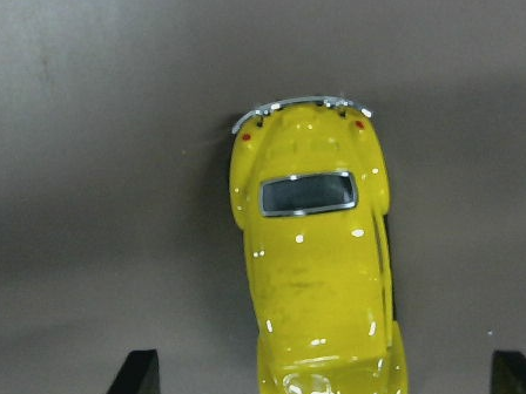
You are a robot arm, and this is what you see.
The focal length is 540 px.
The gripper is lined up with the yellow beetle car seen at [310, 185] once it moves 0 cm to the left and 5 cm up.
